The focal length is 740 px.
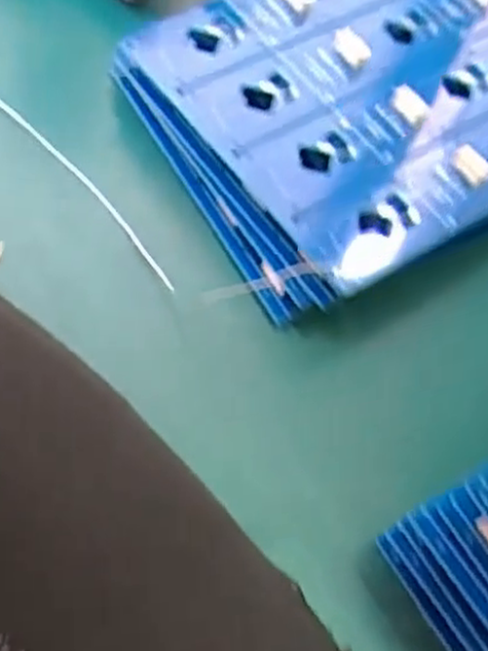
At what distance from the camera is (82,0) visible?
1.456ft

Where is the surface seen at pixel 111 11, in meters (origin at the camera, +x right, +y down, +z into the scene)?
(-0.075, -0.166, 0.444)

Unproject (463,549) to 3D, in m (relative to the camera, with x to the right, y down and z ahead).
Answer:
(0.074, 0.076, 0.252)

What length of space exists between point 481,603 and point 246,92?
23.9 cm

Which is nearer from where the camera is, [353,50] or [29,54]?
[353,50]

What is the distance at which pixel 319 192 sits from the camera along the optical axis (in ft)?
1.109

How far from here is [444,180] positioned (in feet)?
1.165

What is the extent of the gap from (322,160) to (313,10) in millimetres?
85

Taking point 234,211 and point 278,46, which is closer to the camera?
point 234,211

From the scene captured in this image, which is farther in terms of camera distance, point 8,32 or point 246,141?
point 8,32

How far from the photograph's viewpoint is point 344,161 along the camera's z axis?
353 mm

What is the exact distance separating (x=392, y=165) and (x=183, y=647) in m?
0.259

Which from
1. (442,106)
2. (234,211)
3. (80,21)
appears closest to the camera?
(234,211)

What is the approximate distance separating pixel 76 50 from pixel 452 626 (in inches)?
15.30

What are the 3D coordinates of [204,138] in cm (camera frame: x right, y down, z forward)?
(-1.9, -7.9, 35.4)

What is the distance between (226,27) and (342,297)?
0.478 ft

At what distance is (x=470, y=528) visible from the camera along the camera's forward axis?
253 millimetres

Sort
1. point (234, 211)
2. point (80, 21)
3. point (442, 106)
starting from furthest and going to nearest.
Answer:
point (80, 21) > point (442, 106) > point (234, 211)

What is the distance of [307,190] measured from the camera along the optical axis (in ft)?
1.106

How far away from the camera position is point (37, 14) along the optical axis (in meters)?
0.464

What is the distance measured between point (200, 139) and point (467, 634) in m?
0.236

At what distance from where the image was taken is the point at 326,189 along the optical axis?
0.340 metres

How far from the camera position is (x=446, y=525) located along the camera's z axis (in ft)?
0.841
